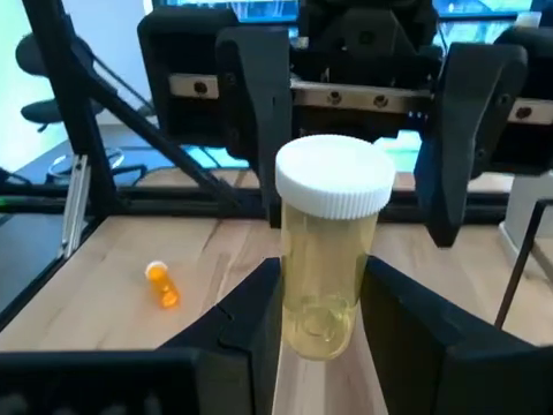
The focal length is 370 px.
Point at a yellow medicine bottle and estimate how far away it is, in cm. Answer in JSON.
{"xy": [334, 172], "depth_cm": 8.5}
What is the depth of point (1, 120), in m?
2.359
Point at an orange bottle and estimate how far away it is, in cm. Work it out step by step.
Position in the image: (158, 277)
Edges: (152, 261), (172, 307)
Apparent size = √((172 − 152)² + (307 − 261)²) = 50 px
Actual size ≈ 6.3 cm
Depth = focal length × actual size / apparent size = 370 × 6.3 / 50 = 46.6 cm
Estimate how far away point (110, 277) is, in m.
0.482
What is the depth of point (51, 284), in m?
0.473
